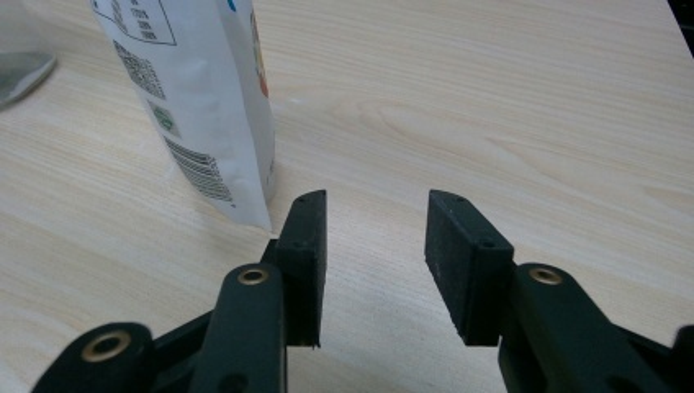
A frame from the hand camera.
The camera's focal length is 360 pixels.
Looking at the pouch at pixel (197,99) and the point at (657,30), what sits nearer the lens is the pouch at pixel (197,99).
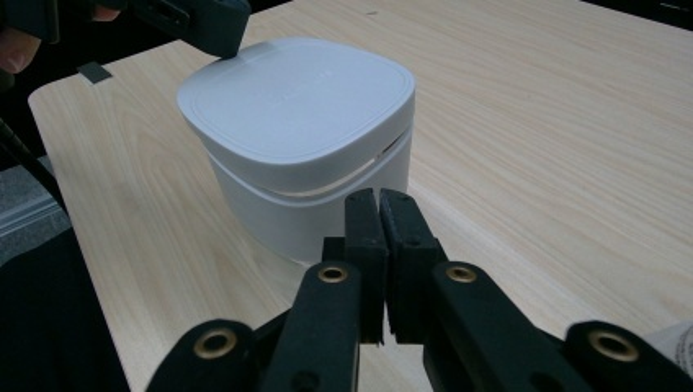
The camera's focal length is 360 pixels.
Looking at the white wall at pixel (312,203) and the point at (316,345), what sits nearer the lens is the point at (316,345).
